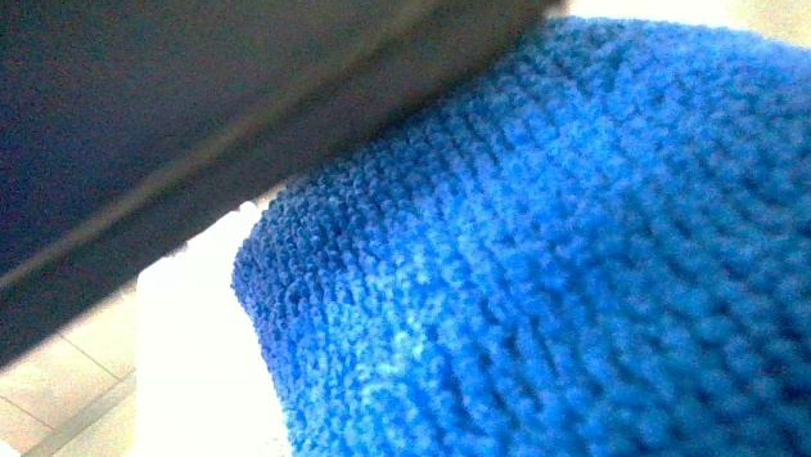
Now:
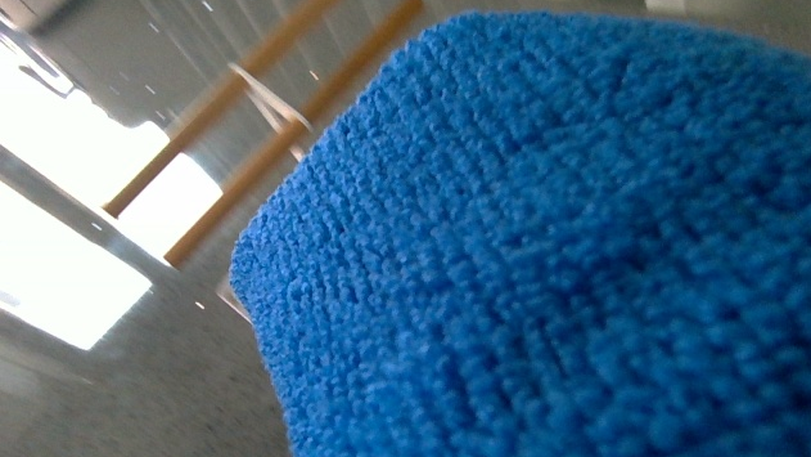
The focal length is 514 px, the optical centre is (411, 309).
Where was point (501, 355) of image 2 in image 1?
moved
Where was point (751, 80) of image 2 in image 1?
moved
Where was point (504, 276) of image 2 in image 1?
moved
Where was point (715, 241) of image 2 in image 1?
moved
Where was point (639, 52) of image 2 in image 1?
moved
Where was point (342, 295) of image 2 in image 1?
moved
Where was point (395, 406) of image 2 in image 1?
moved
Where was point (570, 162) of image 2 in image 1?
moved
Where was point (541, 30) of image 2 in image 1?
moved
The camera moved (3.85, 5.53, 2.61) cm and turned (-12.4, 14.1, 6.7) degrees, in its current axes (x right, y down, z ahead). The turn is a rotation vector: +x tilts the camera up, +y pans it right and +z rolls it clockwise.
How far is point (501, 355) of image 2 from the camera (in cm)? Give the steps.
Match in image 1: it moved, so can't triangulate
Depth ≈ 6.1 cm
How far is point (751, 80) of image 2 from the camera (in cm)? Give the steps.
Match in image 1: it moved, so can't triangulate
Depth ≈ 6.7 cm
